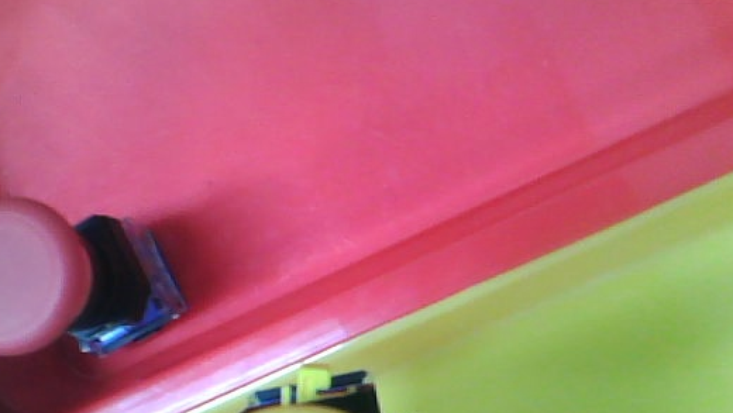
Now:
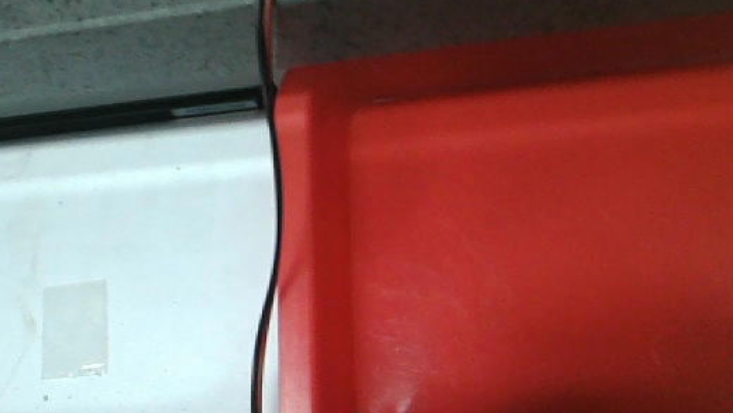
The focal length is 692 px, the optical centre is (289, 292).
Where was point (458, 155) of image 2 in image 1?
out of view
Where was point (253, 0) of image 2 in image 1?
out of view
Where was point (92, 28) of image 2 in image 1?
out of view
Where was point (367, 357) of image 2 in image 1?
out of view
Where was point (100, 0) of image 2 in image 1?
out of view
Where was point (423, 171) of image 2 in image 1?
out of view
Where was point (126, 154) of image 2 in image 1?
out of view
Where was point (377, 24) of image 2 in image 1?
out of view
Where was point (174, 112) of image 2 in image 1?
out of view
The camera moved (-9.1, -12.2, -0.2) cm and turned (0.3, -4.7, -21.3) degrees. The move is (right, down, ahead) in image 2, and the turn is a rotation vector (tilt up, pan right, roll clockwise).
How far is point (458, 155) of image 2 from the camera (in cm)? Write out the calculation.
Same point in image 1: out of view, so can't triangulate
Estimated depth ≈ 27.4 cm
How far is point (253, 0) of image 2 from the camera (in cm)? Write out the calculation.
Same point in image 1: out of view, so can't triangulate
Estimated depth ≈ 20.4 cm
